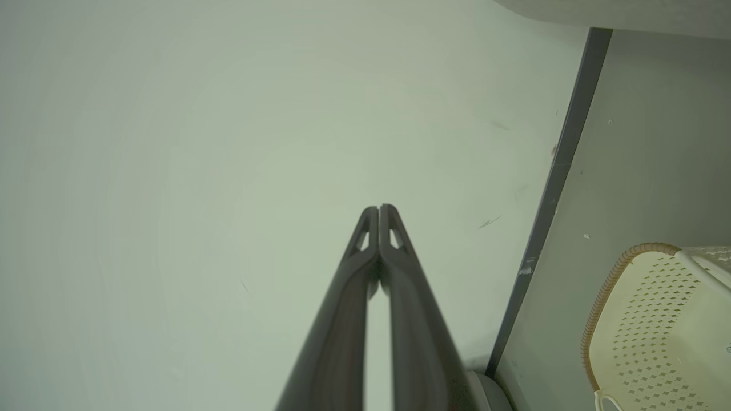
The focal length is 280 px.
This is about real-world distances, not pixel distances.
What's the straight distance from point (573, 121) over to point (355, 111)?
0.410m.

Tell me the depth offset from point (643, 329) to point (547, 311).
0.307m.

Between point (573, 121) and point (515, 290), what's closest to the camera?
Point (573, 121).

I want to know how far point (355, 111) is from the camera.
0.492m.

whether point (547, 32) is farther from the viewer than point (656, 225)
Yep.

